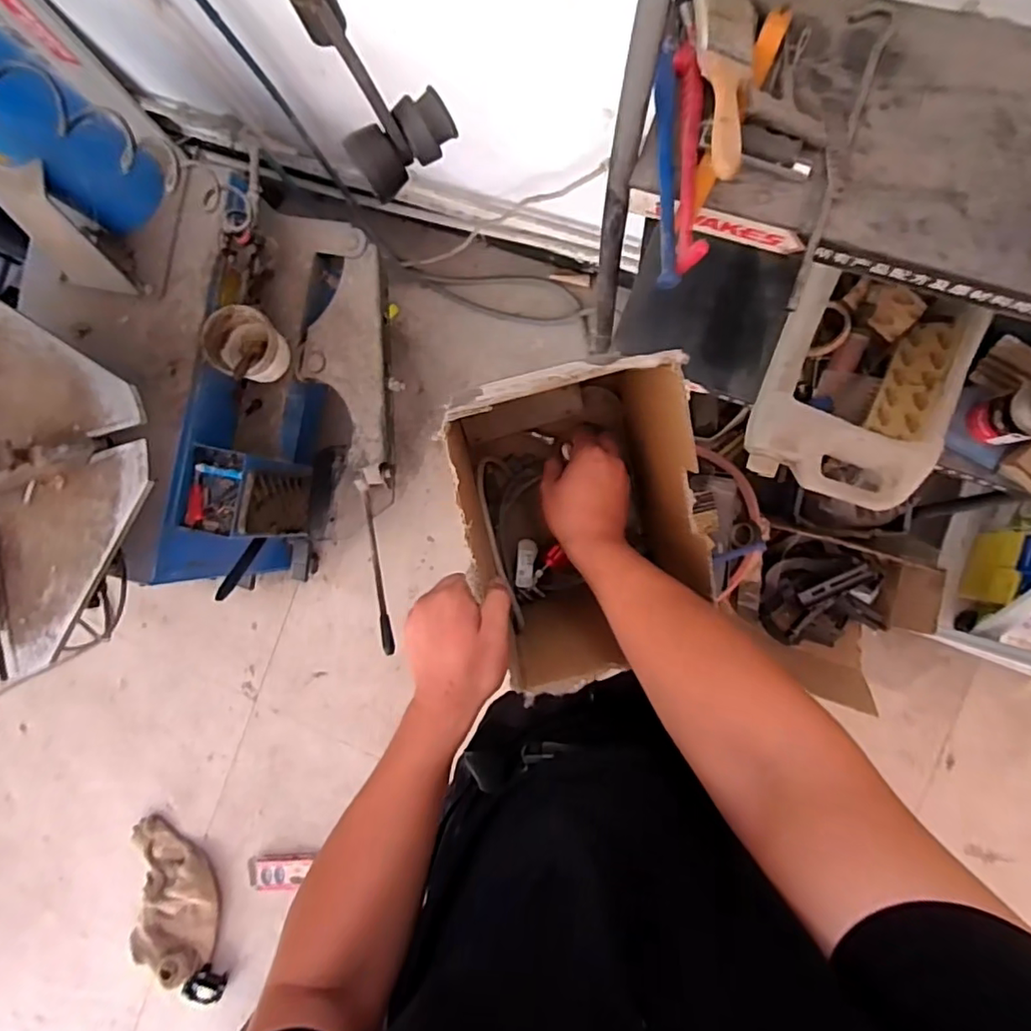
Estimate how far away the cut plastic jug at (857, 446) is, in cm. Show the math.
Edge pixels: (839, 271), (764, 476)
Physical span ≈ 29.2 cm
Span in the image = √((839 − 764)² + (476 − 271)²) = 218 px
Focal length ≈ 580 px
Distance = focal length × physical span ÷ span in the image = 580 × 29.2 ÷ 218 = 77.7 cm
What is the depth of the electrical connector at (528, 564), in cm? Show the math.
Edge pixels: (528, 538), (524, 590)
Physical span ≈ 5.8 cm
Span in the image = √((528 − 524)² + (590 − 538)²) = 52 px
Distance = focal length × physical span ÷ span in the image = 580 × 5.8 ÷ 52 = 64.7 cm
